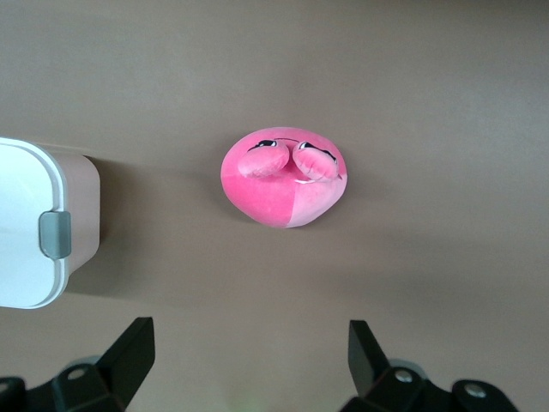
**Question:** In the picture, if the toy slid a little to the left, would the sideways gap between the toy and the lid widen?
(A) no
(B) yes
**Answer:** A

**Question:** If the lid should be pushed toward the toy, do the fingers go on its left or right side in the camera image?
(A) left
(B) right
**Answer:** A

